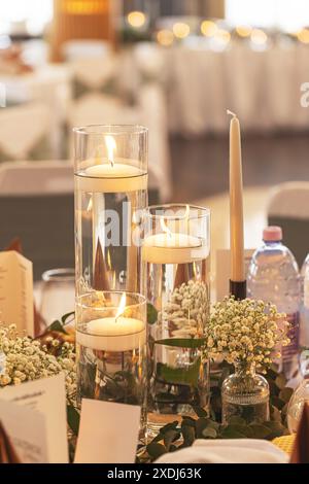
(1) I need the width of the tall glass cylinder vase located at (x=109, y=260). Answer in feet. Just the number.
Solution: 0.3
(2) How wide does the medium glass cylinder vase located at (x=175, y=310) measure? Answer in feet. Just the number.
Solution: 0.3
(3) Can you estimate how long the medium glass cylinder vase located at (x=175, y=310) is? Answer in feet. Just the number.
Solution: 1.0
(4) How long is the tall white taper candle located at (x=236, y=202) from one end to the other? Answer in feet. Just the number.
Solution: 0.8
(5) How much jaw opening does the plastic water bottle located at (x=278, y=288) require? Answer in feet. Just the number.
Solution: 0.3
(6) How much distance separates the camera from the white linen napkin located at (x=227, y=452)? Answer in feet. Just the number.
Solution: 5.6
